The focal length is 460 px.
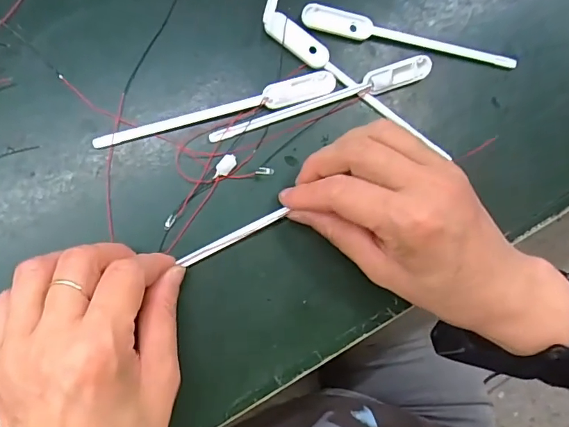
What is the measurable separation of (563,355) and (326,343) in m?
0.126

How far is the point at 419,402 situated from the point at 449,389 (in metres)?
0.034

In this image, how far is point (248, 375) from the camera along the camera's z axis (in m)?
0.271

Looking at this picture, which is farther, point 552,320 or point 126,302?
point 552,320

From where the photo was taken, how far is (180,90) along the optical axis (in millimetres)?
274

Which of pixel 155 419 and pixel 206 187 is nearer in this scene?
pixel 155 419

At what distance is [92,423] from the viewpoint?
18.7cm

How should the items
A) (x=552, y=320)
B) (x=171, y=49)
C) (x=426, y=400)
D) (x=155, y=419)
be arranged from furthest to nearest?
(x=426, y=400)
(x=171, y=49)
(x=552, y=320)
(x=155, y=419)

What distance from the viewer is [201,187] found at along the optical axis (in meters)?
0.272

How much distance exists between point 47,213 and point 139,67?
3.92 inches

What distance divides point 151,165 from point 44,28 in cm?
9.9

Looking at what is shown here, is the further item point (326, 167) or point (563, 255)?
point (563, 255)

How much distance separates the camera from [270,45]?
11.23 inches

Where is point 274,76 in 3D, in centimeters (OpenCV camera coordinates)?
(-0.6, -8.4, 28.4)

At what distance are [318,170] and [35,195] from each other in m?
0.160

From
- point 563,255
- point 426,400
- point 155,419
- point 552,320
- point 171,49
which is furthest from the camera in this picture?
point 563,255

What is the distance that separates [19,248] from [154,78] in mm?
123

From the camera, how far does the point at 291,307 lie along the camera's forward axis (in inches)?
10.93

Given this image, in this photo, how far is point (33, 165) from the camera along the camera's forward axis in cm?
25.8

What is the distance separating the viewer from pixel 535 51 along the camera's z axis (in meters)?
0.313

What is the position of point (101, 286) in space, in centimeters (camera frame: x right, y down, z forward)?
(-8.4, 3.4, 21.0)

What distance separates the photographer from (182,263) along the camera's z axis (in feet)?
0.854

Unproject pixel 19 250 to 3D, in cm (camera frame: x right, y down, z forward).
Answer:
(-14.6, 2.0, 25.1)
